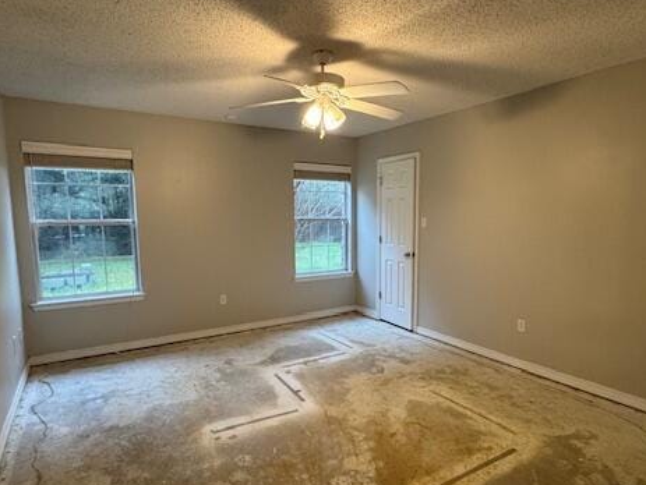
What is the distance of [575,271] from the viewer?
3210mm

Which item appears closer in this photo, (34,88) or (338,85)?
(338,85)

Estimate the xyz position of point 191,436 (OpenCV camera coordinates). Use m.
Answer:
(-0.84, 1.26, 2.58)

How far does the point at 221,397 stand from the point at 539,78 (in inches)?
139

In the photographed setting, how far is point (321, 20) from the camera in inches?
88.5

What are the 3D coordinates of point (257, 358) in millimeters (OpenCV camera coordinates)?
(-642, 1156, 3956)

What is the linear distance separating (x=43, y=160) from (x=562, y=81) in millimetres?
4527

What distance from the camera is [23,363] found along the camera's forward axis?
3.52m

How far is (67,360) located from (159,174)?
2.05m

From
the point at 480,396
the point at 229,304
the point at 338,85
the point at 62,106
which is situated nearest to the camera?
the point at 338,85

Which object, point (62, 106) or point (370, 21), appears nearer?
point (370, 21)

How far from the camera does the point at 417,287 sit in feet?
15.4

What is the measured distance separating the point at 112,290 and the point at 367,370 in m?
2.74

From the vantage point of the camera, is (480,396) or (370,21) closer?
(370,21)

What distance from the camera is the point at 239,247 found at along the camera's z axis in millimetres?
4831

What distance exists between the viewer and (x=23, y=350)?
11.8 ft

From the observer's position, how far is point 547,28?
2.36 meters

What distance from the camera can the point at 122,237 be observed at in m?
4.22

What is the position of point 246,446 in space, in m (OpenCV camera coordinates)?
(-0.47, 1.26, 2.45)

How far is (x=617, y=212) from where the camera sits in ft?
9.65

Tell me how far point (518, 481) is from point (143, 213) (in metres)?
3.93

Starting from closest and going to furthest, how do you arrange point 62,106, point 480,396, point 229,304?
point 480,396
point 62,106
point 229,304

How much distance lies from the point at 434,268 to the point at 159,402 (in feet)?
9.89
